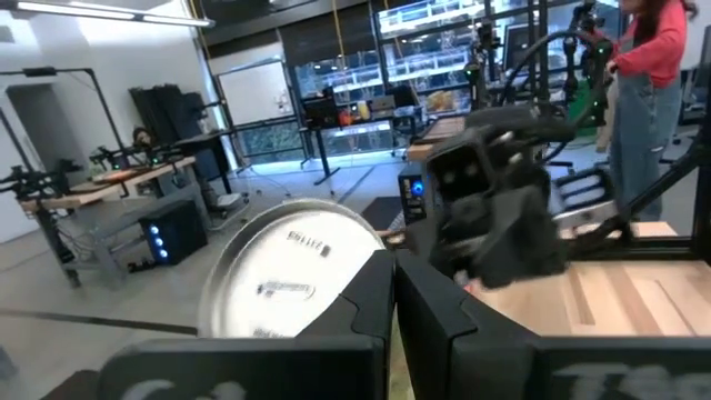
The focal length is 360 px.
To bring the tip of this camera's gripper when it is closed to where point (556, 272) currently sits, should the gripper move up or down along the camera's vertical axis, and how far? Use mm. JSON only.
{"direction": "down", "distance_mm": 25}

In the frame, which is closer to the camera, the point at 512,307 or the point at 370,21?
the point at 512,307

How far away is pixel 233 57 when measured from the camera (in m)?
5.370

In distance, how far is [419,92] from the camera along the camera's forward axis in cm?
440.5

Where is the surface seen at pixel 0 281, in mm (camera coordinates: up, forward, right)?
(-801, 3671, -3686)

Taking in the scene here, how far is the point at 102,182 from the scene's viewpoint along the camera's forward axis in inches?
123.67

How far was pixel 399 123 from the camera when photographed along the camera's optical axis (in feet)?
14.814

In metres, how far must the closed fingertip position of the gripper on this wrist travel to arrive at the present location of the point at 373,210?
3.545

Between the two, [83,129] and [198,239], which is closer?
[198,239]

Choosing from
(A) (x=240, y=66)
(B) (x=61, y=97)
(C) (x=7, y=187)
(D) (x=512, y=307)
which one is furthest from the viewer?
(A) (x=240, y=66)

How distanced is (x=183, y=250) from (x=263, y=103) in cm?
280.1

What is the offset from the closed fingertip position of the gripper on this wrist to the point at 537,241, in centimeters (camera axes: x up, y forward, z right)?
(-0.5, 12.2, 10.5)

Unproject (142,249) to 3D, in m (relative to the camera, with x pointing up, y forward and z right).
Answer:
(-0.440, 3.438, -2.082)

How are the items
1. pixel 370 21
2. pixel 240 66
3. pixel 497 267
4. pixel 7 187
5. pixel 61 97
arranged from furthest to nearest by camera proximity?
1. pixel 240 66
2. pixel 370 21
3. pixel 61 97
4. pixel 7 187
5. pixel 497 267

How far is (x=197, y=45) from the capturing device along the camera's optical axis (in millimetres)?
5116

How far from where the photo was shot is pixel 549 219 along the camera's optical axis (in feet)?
0.771

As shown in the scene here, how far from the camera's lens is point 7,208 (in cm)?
456.5

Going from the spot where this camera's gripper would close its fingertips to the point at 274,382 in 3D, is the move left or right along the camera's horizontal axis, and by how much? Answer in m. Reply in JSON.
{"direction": "left", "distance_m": 0.019}

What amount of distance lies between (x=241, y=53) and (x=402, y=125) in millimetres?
2732

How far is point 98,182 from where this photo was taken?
3.162 m

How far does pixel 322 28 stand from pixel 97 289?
410.4 cm

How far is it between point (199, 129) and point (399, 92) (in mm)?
2418

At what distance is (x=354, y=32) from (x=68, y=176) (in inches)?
146.26

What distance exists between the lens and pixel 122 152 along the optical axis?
12.060 ft

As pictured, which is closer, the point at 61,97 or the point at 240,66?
the point at 61,97

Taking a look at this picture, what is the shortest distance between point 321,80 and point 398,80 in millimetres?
1096

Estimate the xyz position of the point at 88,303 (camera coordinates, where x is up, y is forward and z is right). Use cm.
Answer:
(-80.9, 287.7, -218.9)
